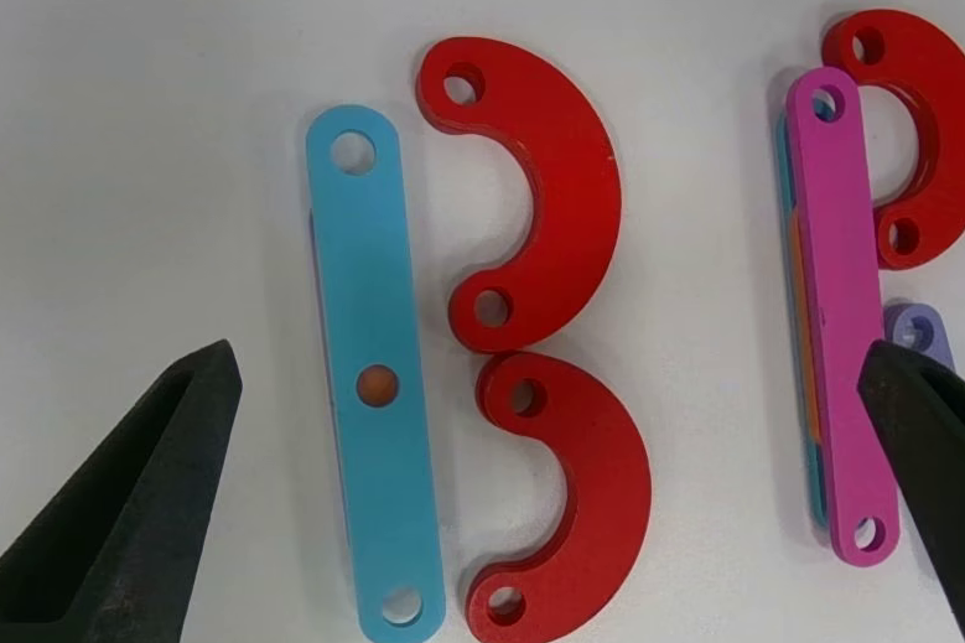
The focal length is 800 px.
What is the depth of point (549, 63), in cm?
19.3
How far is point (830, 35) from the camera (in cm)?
20.9
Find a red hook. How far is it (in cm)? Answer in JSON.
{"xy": [527, 110], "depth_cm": 18.5}
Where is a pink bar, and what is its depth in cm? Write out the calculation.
Position in the image: (824, 141)
Opposite edges: (820, 68), (870, 563)
Apparent size = sqrt((870 - 820)**2 + (563 - 68)**2) = 498 px
Real size ~ 13.0 cm
Depth = focal length * real size / apparent size = 800 * 13.0 / 498 = 20.9 cm
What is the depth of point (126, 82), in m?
0.170
